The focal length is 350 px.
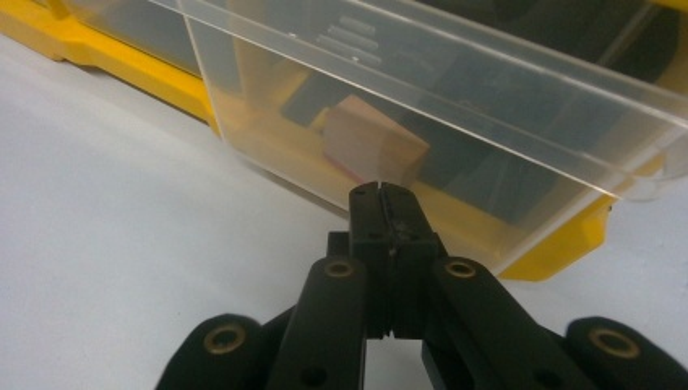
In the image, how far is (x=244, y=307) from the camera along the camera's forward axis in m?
0.133

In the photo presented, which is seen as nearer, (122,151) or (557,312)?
(557,312)

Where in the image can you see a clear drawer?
(455, 106)

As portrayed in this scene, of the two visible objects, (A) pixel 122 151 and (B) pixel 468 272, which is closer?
(B) pixel 468 272

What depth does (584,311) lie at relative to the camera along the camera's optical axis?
0.469 ft

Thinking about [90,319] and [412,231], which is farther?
[90,319]

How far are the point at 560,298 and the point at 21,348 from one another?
20.1 cm

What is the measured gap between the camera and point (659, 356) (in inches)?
2.08

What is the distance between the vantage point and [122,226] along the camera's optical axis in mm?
147

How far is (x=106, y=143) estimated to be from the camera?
170 millimetres

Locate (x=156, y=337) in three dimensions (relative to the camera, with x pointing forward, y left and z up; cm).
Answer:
(12.4, 6.6, -5.1)

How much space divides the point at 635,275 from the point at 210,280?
0.594 feet

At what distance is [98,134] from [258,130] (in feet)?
0.327

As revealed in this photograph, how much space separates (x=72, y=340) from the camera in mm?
121

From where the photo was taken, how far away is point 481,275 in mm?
70

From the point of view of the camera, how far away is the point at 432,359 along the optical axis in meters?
0.072

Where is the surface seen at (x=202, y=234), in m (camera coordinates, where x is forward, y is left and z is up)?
(0.148, 0.059, -0.017)

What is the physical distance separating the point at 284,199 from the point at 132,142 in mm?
82

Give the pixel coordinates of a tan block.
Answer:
(374, 142)
